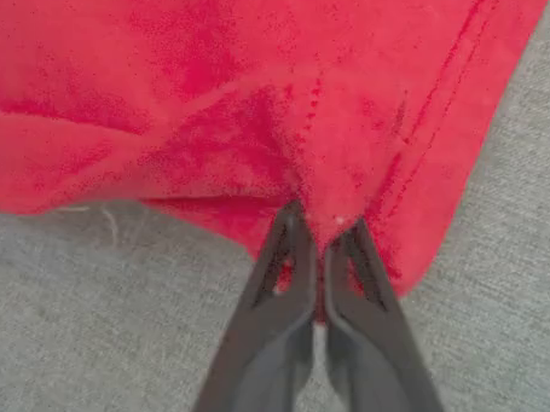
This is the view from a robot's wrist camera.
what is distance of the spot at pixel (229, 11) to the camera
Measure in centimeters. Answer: Roughly 17.2cm
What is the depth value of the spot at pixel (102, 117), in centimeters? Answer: Roughly 17.0cm
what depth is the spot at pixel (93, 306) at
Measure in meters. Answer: Roughly 0.170m
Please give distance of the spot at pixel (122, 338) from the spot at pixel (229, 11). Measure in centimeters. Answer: Roughly 9.7cm
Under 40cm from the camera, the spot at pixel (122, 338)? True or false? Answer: True
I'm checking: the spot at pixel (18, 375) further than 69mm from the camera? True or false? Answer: True
